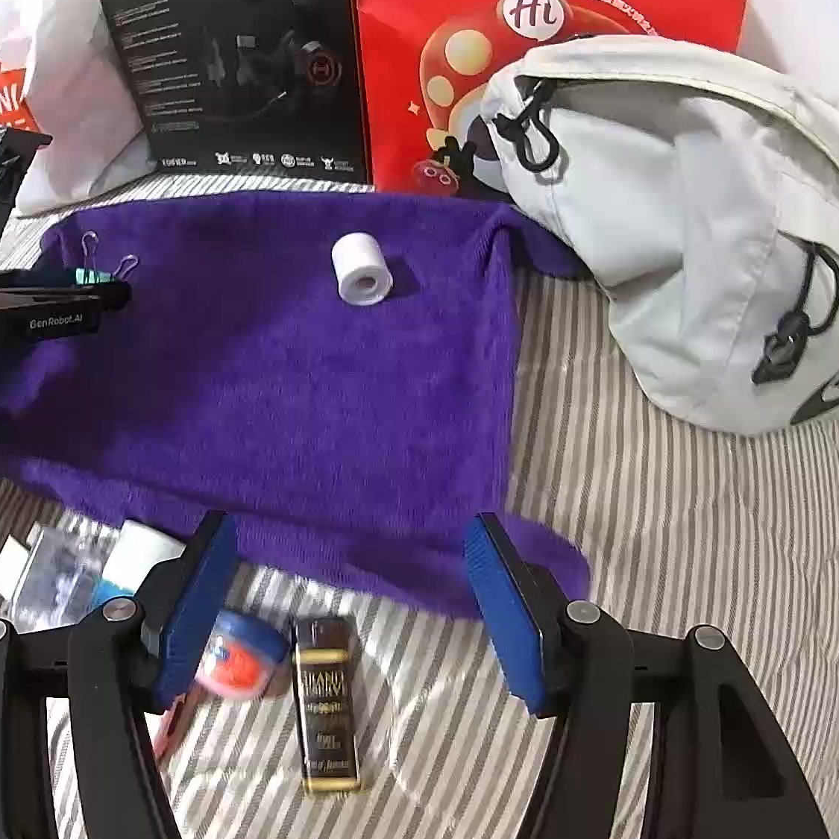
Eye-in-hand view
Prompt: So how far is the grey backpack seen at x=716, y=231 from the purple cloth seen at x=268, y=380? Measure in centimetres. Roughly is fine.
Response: Approximately 22 centimetres

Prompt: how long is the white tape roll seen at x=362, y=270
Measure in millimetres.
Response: Approximately 43 millimetres

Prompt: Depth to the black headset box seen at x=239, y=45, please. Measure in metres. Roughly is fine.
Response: Approximately 0.25 metres

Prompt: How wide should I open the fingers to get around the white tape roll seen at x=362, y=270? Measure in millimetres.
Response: Approximately 28 millimetres

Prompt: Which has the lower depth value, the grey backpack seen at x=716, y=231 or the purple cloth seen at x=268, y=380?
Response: The grey backpack

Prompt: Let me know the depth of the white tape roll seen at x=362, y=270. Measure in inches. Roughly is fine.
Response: Approximately 9 inches

